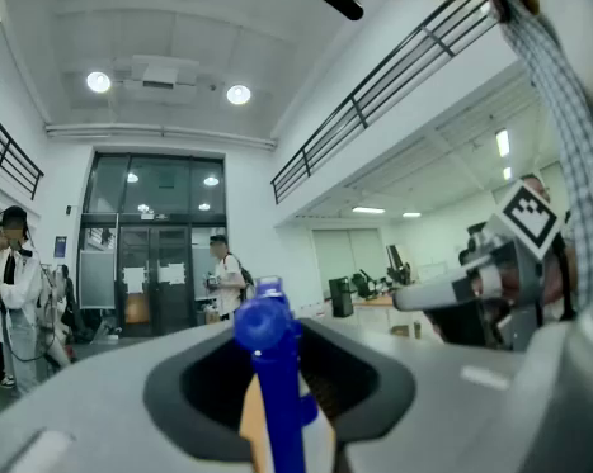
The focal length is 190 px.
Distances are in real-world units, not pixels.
The distance from point <123, 89> to point <361, 154> is 434 cm.
The z-distance from the camera to point <177, 310> is 297 cm.
Relative to the camera, point <377, 99> sits at a depth of 206 cm.
Of point <361, 154> and point <367, 227>, nearest the camera position is point <361, 154>.
The camera is separated from point <352, 202> by 364 cm.
Point <123, 89> has a depth from the camera of 210 cm.
Seen from the camera, point <133, 250> lies at a depth of 276 cm.
